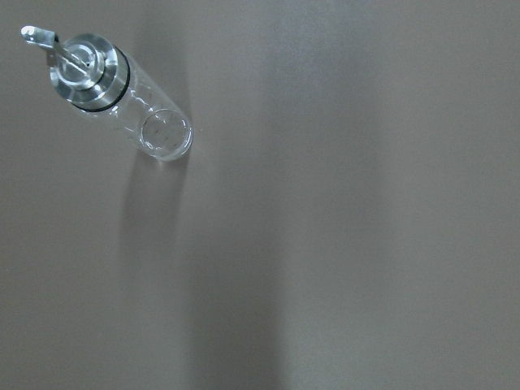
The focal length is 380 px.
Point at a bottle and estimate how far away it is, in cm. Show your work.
Pixel: (106, 85)
Endpoints: (81, 114), (133, 58)
Size in pixels = √((133 - 81)² + (114 - 58)²) = 76 px
Actual size ≈ 5.7 cm
Depth = focal length × actual size / size in pixels = 380 × 5.7 / 76 = 28.5 cm
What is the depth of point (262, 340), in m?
0.389
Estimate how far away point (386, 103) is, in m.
0.405
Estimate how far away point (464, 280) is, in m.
0.378
